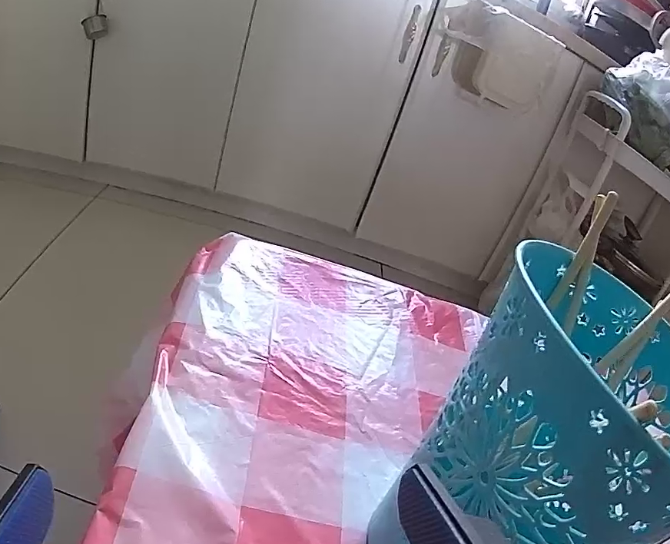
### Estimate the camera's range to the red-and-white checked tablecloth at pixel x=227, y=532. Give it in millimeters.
approximately 189 millimetres

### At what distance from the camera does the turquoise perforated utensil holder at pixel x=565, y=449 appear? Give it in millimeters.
approximately 120 millimetres

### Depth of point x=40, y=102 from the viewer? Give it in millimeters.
approximately 1009 millimetres

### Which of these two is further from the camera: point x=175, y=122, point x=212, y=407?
point x=175, y=122

